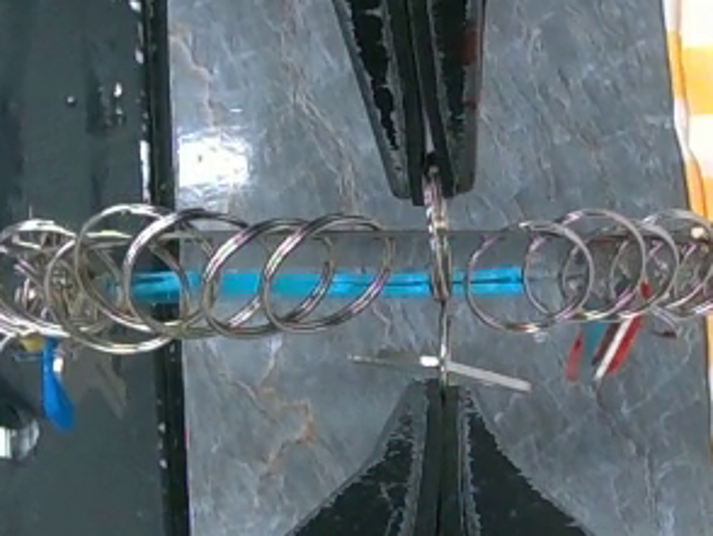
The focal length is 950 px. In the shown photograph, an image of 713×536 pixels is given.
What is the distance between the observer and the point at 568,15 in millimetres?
352

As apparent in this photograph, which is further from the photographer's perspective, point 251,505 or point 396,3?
point 251,505

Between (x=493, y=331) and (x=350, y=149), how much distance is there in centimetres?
8.2

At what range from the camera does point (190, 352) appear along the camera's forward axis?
32.7cm

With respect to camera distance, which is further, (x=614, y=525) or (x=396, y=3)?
(x=614, y=525)

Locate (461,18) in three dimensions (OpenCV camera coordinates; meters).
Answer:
(0.013, -0.031, 0.118)

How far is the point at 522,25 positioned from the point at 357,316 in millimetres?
125

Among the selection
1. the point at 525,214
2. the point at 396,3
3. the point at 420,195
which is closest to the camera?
the point at 396,3

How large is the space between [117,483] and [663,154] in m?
0.23

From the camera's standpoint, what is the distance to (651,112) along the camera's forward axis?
349mm

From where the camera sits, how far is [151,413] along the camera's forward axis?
0.32 metres

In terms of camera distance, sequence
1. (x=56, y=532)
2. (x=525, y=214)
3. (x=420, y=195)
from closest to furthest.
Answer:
(x=420, y=195) → (x=56, y=532) → (x=525, y=214)

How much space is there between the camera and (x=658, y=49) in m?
0.35

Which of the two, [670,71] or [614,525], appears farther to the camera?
[670,71]

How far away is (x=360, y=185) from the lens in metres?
0.34

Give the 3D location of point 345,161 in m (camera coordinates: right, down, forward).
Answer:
(-0.003, -0.038, 0.340)

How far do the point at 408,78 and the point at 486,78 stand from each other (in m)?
0.23

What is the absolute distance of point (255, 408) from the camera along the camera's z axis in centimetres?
32.6

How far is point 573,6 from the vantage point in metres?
0.35

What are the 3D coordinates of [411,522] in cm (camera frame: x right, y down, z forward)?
(0.5, 2.5, 9.2)

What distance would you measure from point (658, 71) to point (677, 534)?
172mm

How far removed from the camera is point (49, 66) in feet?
1.10

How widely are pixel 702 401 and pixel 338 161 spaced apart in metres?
0.16
